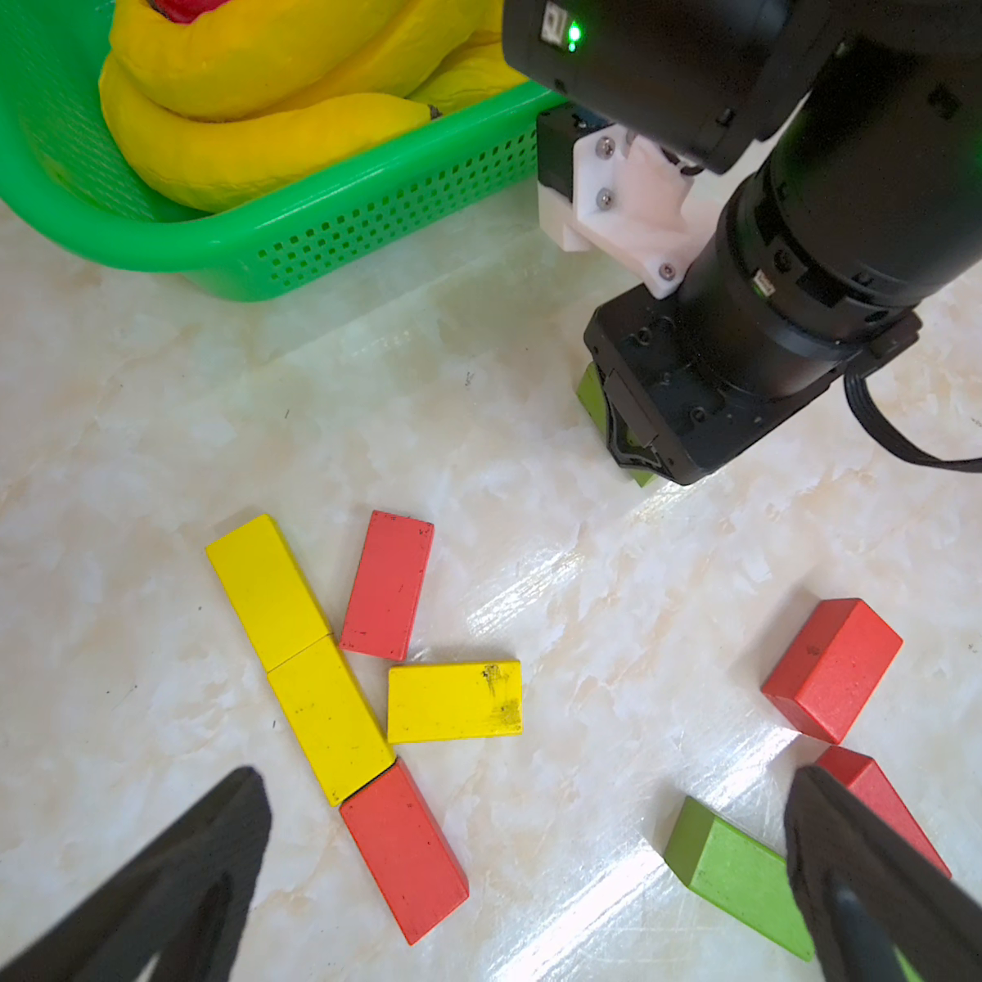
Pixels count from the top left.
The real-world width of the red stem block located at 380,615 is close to 1.2 inches.
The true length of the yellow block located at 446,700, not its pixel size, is 2.3 inches.
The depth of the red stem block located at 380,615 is 9.8 inches.
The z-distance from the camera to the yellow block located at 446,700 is 9.7 inches.
